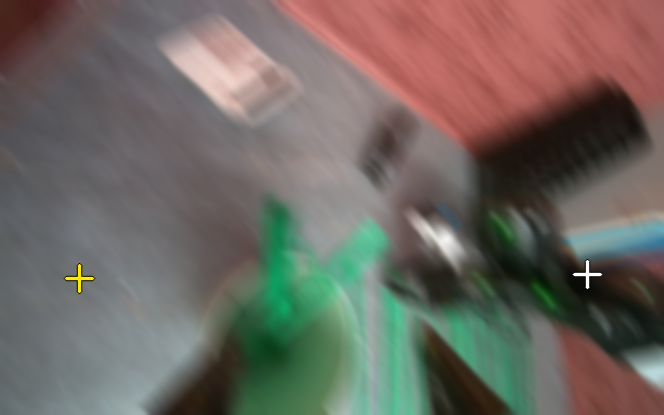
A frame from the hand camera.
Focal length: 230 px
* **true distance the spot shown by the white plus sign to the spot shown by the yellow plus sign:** 0.51 m.
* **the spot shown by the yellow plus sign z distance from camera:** 0.22 m.
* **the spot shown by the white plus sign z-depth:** 0.25 m.
